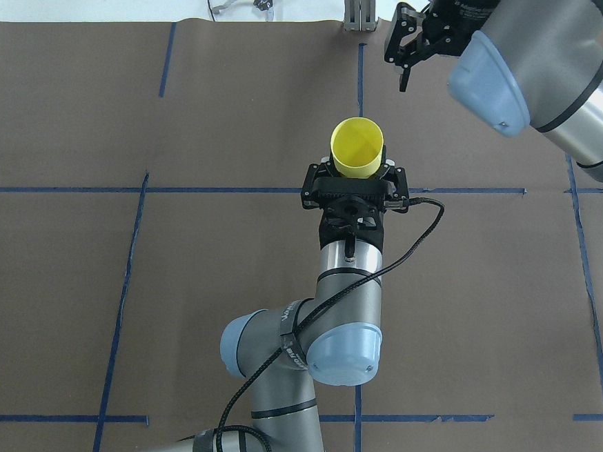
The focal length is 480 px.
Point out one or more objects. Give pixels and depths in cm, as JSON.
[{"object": "yellow plastic cup", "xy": [357, 143], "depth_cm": 63.2}, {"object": "aluminium frame post", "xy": [359, 15], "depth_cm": 99.2}, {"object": "left black braided cable", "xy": [229, 397], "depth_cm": 76.4}]
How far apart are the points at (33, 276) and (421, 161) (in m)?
0.717
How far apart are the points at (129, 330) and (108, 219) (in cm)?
21.5
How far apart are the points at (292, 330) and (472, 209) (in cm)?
47.8
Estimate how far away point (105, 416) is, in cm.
75.7
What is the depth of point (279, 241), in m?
0.862
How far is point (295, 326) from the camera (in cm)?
51.9
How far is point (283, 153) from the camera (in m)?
0.927
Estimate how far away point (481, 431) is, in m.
0.755
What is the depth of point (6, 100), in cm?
96.6
